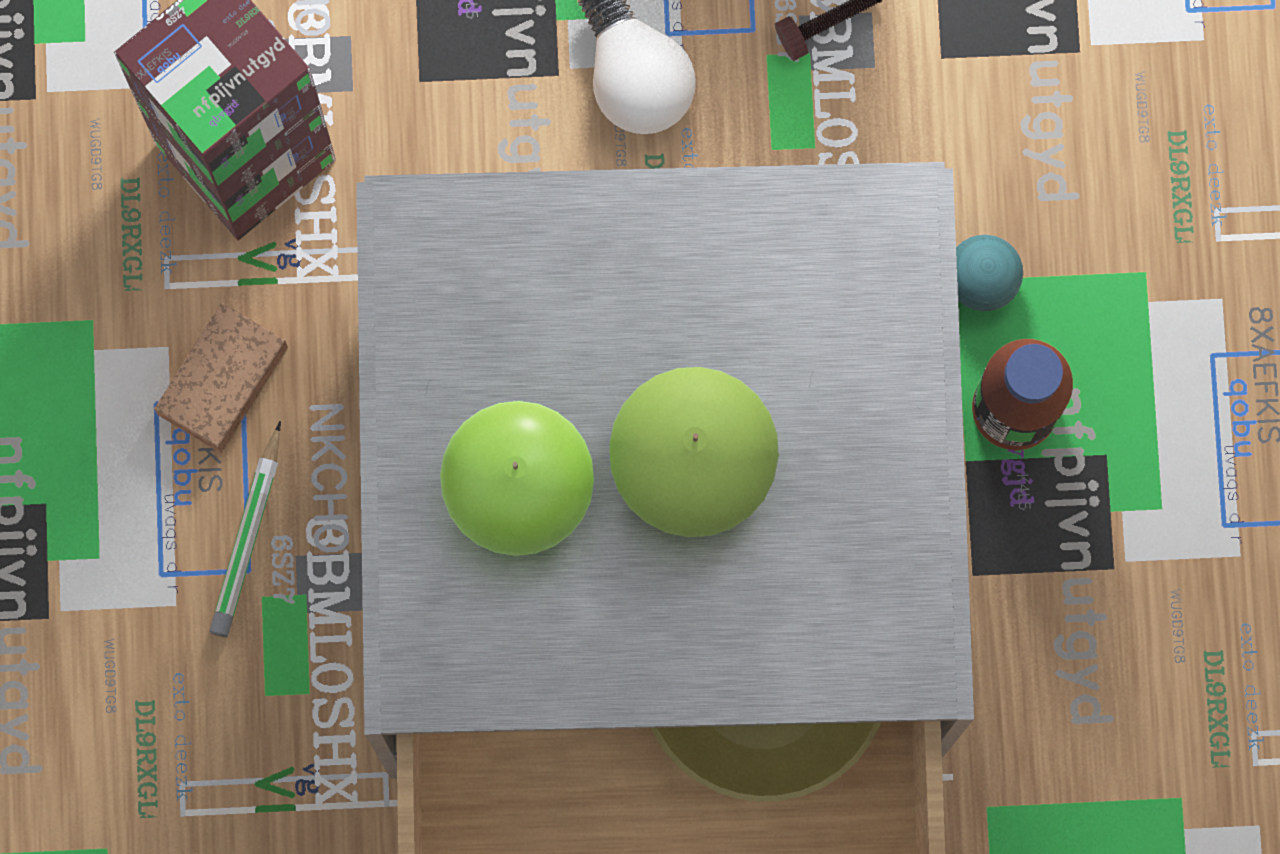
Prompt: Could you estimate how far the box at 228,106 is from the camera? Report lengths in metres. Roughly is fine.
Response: 2.2 m.

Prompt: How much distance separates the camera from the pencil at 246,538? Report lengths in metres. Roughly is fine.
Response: 2.4 m.

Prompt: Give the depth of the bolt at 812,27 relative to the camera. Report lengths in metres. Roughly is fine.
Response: 2.5 m.

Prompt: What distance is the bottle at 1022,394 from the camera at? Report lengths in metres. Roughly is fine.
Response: 2.3 m.

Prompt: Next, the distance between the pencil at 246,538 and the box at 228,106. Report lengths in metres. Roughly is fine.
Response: 0.3 m.

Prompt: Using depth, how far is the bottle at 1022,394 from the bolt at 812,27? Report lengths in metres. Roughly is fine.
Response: 0.3 m.

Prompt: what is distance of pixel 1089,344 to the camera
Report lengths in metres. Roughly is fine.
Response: 2.4 m.

